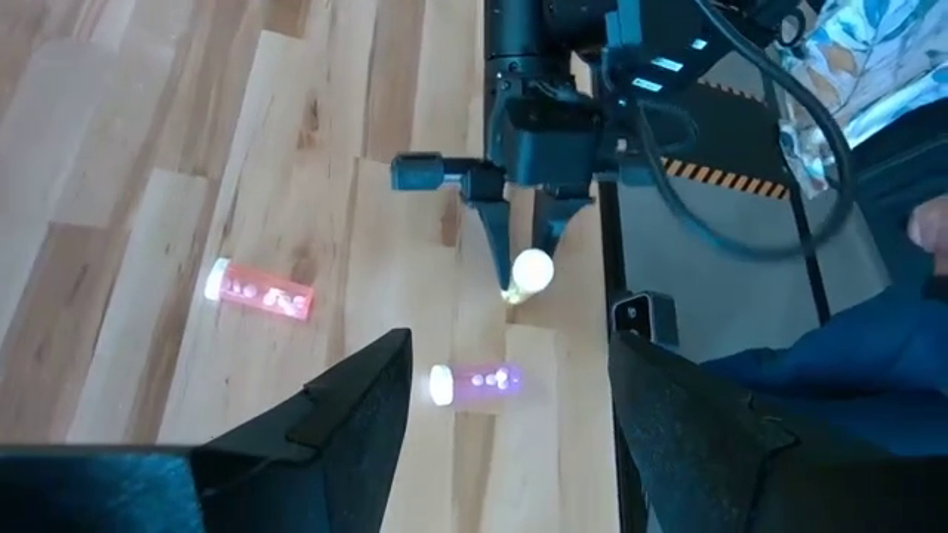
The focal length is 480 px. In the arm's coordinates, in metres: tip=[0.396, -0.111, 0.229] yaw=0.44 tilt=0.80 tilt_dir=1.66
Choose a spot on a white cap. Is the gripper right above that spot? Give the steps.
White cap: pixel (439, 378)
Where the gripper would land: (373, 428)
Gap right in the picture ≈ 0.042 m
Gap up in the picture ≈ 0.035 m
Picture right, in the arm's axes = (cos(yaw), sin(yaw)) = (cos(0.44), sin(0.44)) = (0.905, 0.426)
Picture up, in the arm's axes = (-sin(yaw), cos(yaw)) = (-0.426, 0.905)
Move = gap right × picture right + gap up × picture up = 0.042 × (0.905, 0.426) + 0.035 × (-0.426, 0.905) = (0.023, 0.050) m
Goal = tip + move = (0.396, -0.111) + (0.023, 0.050) = (0.419, -0.061) m
Length of the move = √(0.023² + 0.050²) = 0.055 m
Lined up (within 0.02 m)? 0.055 ≥ 0.02, so no
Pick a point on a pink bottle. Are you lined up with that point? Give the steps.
Pink bottle: pixel (242, 286)
Where the gripper would land: (373, 428)
Gap right in the picture ≈ -0.094 m
Gap up in the picture ≈ 0.086 m
Picture right, in the arm's axes = (cos(yaw), sin(yaw)) = (cos(0.44), sin(0.44)) = (0.905, 0.426)
Picture up, in the arm's axes = (-sin(yaw), cos(yaw)) = (-0.426, 0.905)
Move = gap right × picture right + gap up × picture up = -0.094 × (0.905, 0.426) + 0.086 × (-0.426, 0.905) = (-0.122, 0.038) m
Goal = tip + move = (0.396, -0.111) + (-0.122, 0.038) = (0.274, -0.073) m
Length of the move = √((-0.122)² + 0.038²) = 0.128 m
Lined up (within 0.02 m)? 0.128 ≥ 0.02, so no
